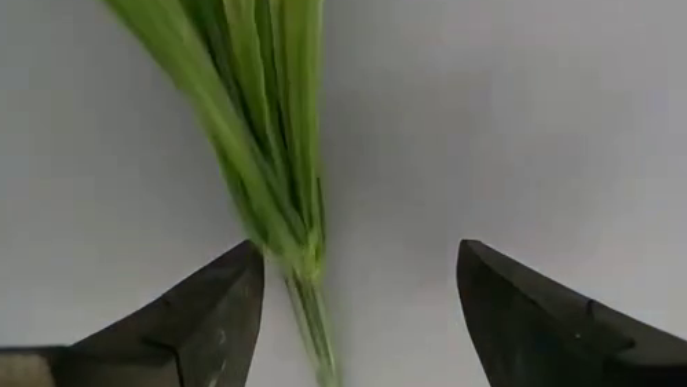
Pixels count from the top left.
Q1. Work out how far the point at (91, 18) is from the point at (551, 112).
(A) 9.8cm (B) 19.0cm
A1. A

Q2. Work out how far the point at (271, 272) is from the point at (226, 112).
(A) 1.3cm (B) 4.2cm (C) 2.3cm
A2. B

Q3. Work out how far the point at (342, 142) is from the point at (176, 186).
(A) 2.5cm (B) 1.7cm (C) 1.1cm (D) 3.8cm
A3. D

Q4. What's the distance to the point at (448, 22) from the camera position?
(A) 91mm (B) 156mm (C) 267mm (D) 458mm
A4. A

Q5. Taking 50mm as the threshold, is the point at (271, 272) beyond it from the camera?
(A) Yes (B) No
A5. A

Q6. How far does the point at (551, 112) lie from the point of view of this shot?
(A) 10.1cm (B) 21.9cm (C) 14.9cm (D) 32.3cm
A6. A

